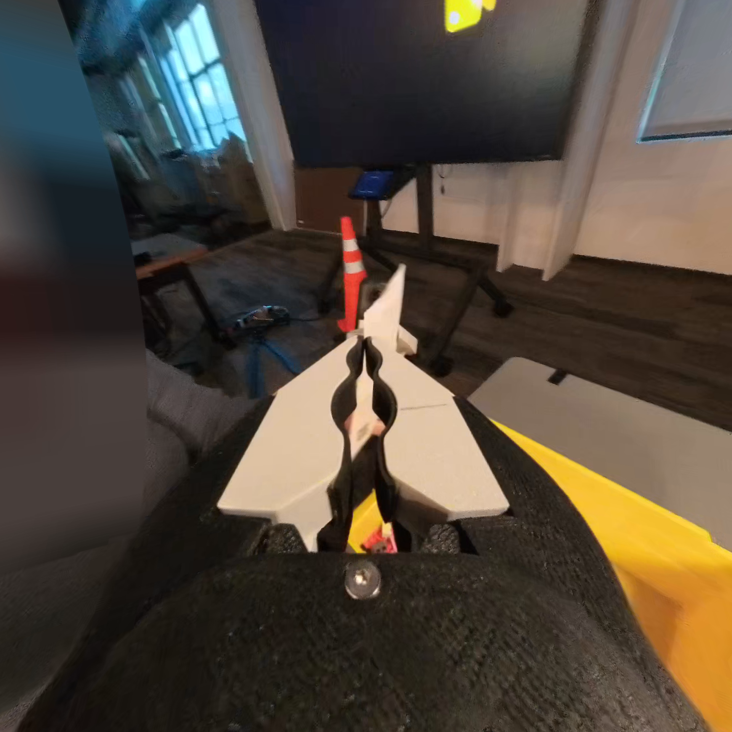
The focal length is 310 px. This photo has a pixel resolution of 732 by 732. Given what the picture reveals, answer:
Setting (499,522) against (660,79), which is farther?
(660,79)

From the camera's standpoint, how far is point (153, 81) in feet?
14.441

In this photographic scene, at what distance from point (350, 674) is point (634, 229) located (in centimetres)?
284.8

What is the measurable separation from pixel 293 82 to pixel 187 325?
1.789 m

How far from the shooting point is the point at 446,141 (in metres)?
1.211

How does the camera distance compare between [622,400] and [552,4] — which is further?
[552,4]

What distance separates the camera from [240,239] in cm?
456.8

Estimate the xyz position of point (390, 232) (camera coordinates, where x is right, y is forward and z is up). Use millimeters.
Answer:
(278, 3522, 1533)

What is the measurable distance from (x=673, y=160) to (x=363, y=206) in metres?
2.620

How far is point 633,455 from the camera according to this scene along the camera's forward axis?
413mm

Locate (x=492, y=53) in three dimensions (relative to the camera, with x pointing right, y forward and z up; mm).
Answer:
(397, 967, 984)

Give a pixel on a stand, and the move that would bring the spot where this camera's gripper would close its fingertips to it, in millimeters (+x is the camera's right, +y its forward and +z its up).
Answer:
[425,202], offset (291, 1351, 787)

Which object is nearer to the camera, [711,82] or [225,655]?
[225,655]

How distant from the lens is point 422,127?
4.103 ft

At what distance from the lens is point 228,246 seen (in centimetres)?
437.4

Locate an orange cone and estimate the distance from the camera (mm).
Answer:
(350, 273), 1803 mm

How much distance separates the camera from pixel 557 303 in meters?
1.969

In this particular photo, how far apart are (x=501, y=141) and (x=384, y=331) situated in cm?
126.7

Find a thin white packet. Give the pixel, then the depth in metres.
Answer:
(386, 305), 0.169 metres

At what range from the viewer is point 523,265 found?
8.108 feet

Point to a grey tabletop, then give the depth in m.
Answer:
(602,420), 0.463 m

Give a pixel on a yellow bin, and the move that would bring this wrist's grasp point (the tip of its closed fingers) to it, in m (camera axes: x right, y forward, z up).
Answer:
(649,554), offset (0.268, 0.136, -0.191)
